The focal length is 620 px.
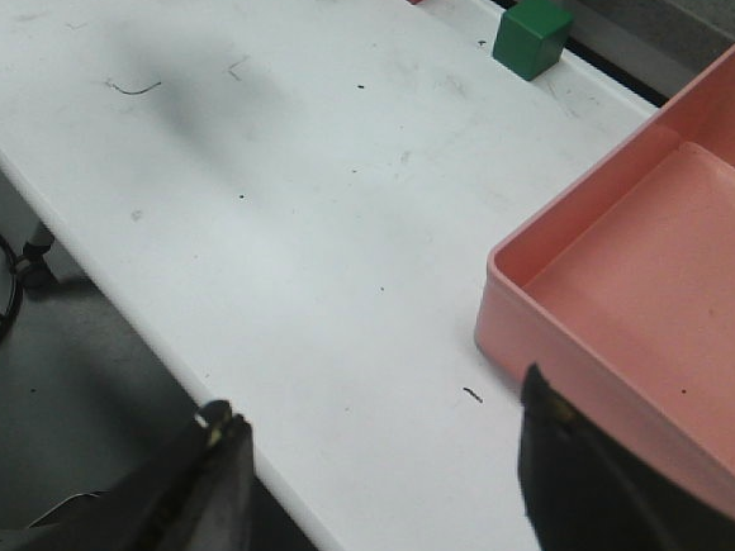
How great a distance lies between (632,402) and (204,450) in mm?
300

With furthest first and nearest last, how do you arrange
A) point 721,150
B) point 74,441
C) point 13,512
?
point 74,441
point 13,512
point 721,150

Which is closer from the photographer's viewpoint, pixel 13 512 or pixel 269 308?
pixel 269 308

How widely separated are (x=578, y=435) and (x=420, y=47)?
1.886 feet

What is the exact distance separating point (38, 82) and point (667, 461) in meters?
0.567

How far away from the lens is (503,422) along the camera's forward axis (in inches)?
16.55

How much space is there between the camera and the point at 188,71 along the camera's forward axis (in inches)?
22.53

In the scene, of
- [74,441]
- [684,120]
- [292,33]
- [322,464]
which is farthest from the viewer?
[74,441]

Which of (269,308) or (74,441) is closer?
(269,308)

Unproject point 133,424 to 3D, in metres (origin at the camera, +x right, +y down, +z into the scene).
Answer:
(-0.439, 0.281, 1.184)

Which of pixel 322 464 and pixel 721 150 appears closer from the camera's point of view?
pixel 322 464

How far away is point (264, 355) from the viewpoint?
1.424 feet

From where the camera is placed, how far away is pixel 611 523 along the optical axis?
75 millimetres

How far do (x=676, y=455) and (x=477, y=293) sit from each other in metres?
0.176

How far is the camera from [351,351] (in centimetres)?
44.0

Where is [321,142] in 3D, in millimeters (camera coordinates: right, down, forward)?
(-40, -115, 540)

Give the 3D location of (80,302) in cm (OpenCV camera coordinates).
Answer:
(-59.8, 5.5, 131.2)

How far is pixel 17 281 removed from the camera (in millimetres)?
1291

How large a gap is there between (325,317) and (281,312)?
0.103ft

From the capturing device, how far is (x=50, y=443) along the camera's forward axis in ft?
3.801

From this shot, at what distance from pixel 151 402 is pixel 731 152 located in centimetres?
105.0

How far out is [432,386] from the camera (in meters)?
0.430

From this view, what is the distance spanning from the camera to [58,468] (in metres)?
1.136
